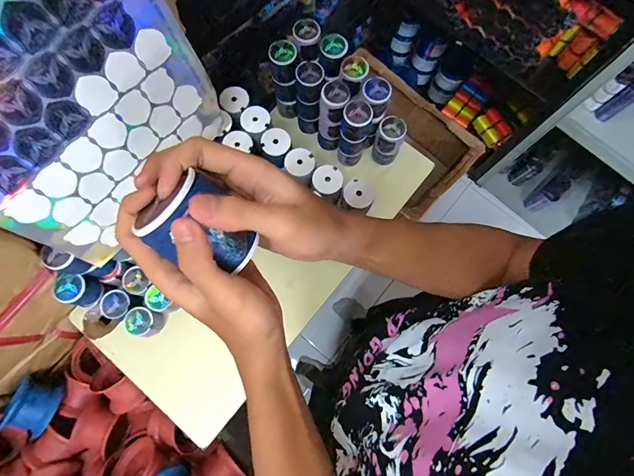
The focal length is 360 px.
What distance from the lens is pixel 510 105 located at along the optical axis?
1.37 meters

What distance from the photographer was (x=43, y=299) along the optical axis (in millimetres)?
688

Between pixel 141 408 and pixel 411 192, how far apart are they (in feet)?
2.65

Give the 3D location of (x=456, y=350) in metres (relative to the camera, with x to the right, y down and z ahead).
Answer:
(0.116, 0.093, 0.298)

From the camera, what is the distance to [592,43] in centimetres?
101.2

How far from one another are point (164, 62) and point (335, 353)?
1223 millimetres

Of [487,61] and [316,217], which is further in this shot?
[487,61]

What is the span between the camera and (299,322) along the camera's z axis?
4.775ft

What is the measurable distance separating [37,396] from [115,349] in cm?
23.7

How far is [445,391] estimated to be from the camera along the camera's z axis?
0.28 metres

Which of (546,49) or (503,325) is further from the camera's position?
(546,49)

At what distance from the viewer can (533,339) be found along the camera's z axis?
0.24 metres

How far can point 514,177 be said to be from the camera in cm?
151.6

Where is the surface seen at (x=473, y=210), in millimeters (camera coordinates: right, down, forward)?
(745, -131, 1709)

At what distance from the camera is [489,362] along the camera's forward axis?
0.848 feet

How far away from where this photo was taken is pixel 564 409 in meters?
0.20

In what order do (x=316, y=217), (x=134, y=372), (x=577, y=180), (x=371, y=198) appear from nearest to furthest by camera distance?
1. (x=316, y=217)
2. (x=371, y=198)
3. (x=134, y=372)
4. (x=577, y=180)

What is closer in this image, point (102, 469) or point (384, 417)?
point (384, 417)

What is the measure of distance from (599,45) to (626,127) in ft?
0.92

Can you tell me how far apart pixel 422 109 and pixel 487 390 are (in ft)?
3.84

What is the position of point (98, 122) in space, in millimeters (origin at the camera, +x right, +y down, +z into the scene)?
(-279, -147, 455)

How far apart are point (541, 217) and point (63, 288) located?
5.594 ft

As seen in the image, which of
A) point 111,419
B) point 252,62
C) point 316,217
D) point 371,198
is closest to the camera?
point 316,217
